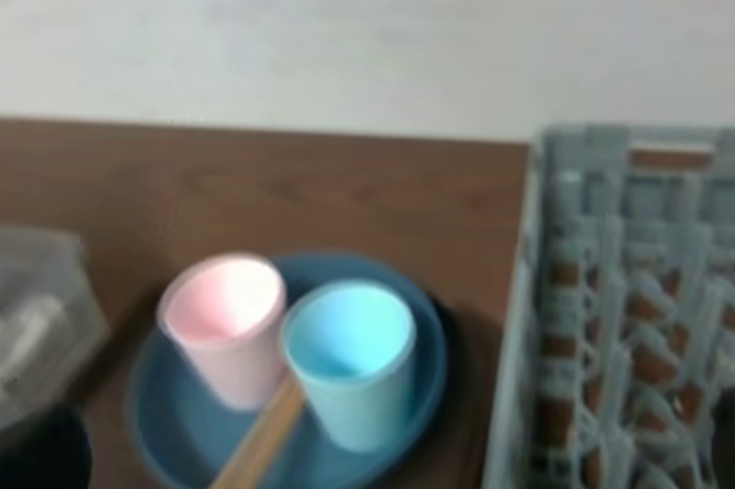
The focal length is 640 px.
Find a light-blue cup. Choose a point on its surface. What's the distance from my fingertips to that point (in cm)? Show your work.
Where the fingertips would meet: pixel (385, 451), depth ≈ 9.5 cm
Light-blue cup: pixel (350, 319), depth ≈ 39.6 cm
Ahead = object depth − fingertip depth = 39.6 − 9.5 = 30.1 cm
Right of the fingertips ≈ -2.2 cm
Down from the fingertips ≈ 2.8 cm
Straight-line distance = √(ahead² + right² + down²) = √(30.1² + (-2.2)² + 2.8²) = 30.3 cm
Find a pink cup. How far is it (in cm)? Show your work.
Location: (221, 308)
Opposite edges: (193, 267), (280, 377)
Size in the image = √((280 − 193)² + (377 − 267)²) = 140 px
Physical size ≈ 9.3 cm
Depth = focal length × physical size / size in the image = 640 × 9.3 / 140 = 42.5 cm
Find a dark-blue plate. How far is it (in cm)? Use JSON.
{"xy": [186, 433], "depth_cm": 41.7}
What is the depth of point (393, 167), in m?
0.649
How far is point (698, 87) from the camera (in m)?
0.568
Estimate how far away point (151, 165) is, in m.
0.710
